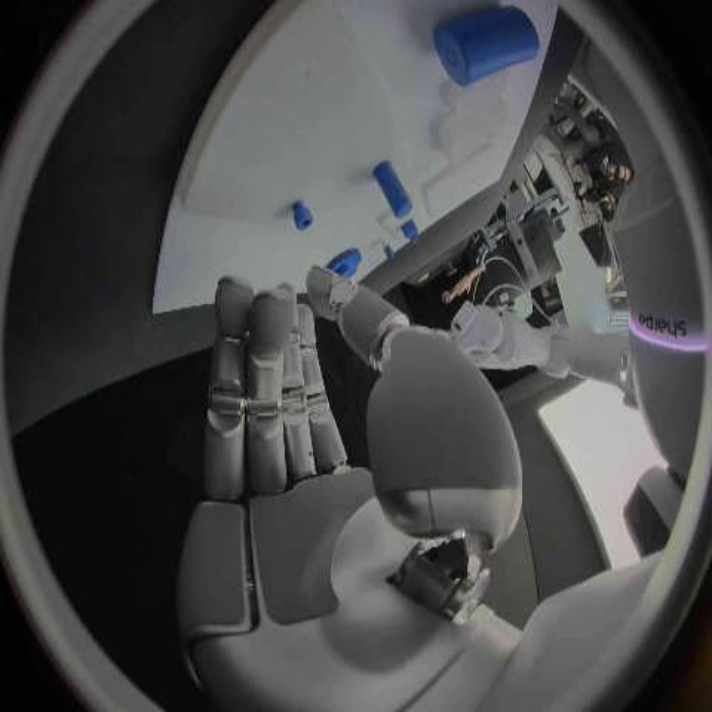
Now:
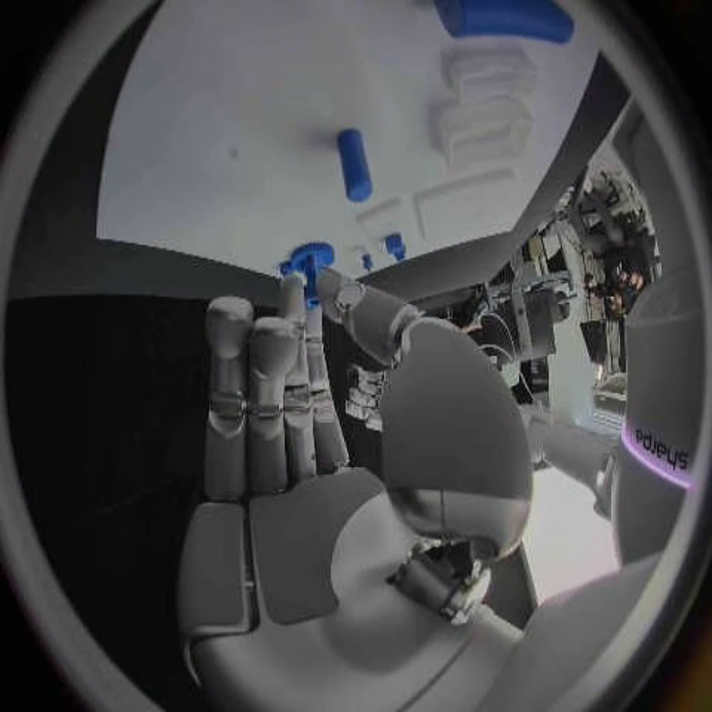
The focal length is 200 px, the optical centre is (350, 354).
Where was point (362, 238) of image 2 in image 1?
[383, 233]
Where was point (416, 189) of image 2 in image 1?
[423, 182]
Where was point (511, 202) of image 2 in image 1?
[495, 161]
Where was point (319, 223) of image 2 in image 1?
[350, 234]
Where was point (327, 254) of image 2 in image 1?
[355, 257]
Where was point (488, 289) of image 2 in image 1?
[485, 232]
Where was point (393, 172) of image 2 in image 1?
[407, 177]
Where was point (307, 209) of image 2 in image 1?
[342, 227]
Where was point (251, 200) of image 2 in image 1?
[300, 234]
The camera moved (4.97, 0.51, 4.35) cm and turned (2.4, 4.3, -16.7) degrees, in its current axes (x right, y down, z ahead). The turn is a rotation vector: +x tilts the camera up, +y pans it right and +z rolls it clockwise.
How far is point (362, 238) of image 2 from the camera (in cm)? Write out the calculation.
Same point in image 1: (383, 233)
Lens distortion: too large to triangulate
Depth ≈ 24.7 cm
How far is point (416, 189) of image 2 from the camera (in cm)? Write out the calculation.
Same point in image 1: (423, 182)
Lens distortion: too large to triangulate
Depth ≈ 16.8 cm
